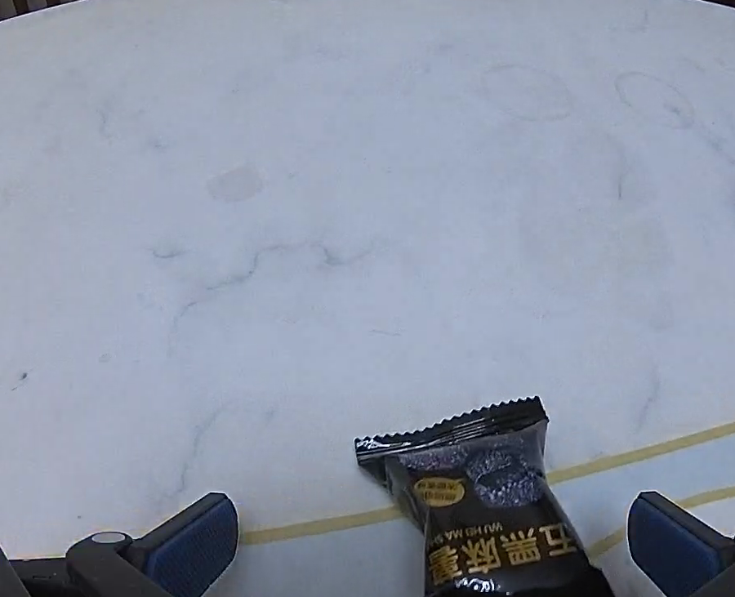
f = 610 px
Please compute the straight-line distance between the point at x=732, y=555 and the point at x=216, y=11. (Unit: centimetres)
32.6 cm
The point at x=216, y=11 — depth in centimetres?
29.8 cm
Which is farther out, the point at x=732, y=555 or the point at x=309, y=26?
the point at x=309, y=26
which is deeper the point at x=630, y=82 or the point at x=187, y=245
the point at x=630, y=82
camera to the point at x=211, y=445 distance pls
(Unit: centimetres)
17.6 cm
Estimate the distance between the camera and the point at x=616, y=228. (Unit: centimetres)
22.8 cm
